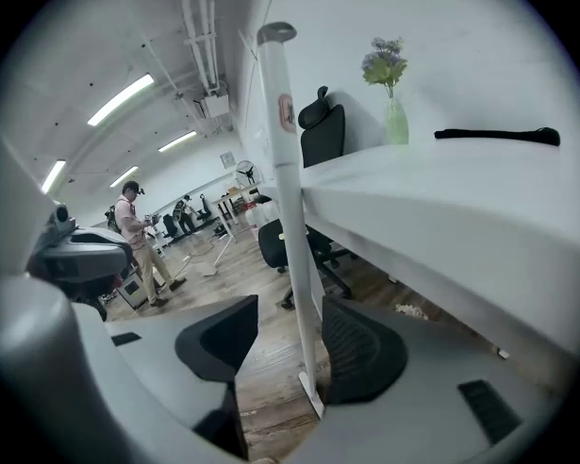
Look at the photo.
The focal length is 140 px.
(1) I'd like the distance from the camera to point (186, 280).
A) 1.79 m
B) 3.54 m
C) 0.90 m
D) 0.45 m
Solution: A
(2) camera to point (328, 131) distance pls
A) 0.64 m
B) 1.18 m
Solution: A
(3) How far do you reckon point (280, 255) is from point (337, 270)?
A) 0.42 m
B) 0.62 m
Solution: B
